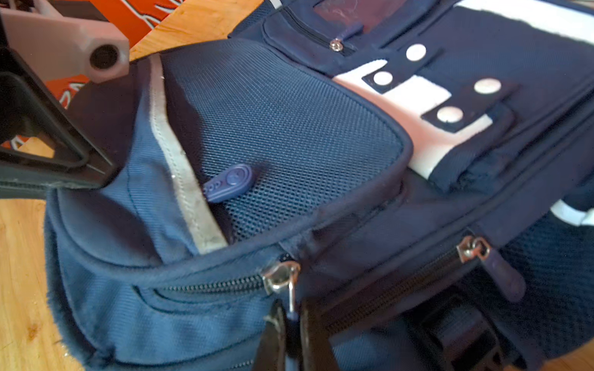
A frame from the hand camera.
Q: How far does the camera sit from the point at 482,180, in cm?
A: Around 12.6 centimetres.
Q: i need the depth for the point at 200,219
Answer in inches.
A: Around 4.3 inches.
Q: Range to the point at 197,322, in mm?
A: Around 101 millimetres.
